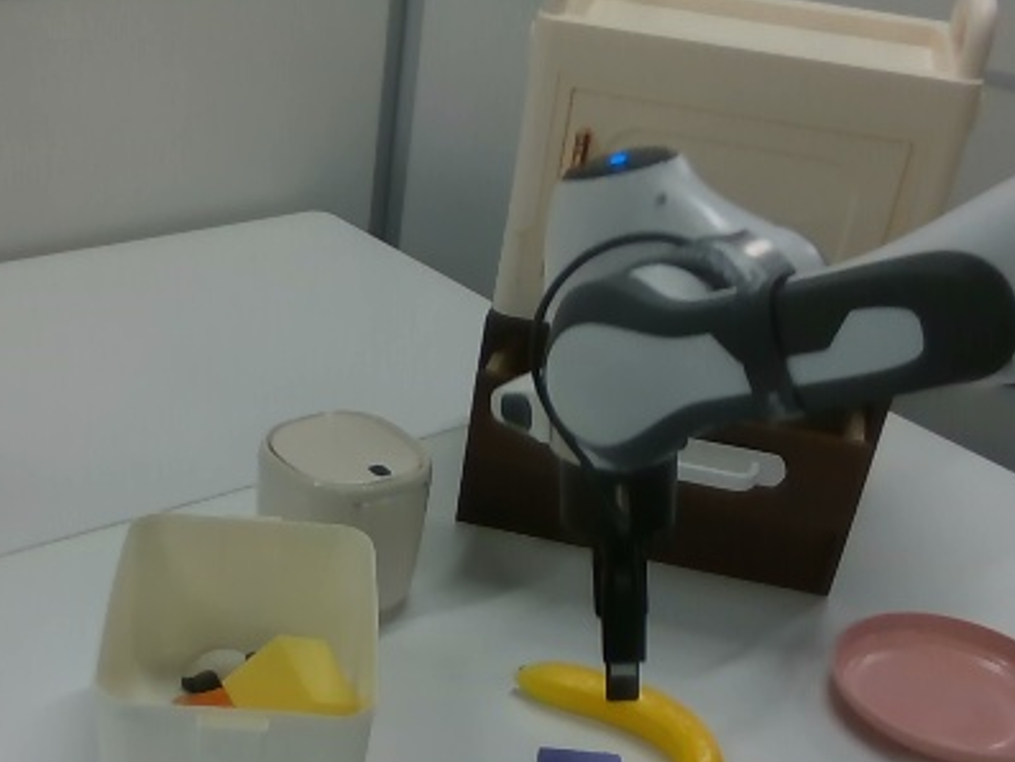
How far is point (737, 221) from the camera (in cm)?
86.5
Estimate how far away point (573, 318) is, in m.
0.813
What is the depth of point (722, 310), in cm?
75.3
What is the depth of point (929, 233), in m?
0.698
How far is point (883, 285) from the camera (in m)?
0.696
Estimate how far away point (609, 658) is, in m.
0.988
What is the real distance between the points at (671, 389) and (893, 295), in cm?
12.4
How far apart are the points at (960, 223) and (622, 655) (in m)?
0.375
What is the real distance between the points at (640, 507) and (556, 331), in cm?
18.3
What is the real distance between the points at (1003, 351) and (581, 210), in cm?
28.0
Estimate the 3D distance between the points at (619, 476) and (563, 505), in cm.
4.0
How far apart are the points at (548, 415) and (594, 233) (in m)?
0.134
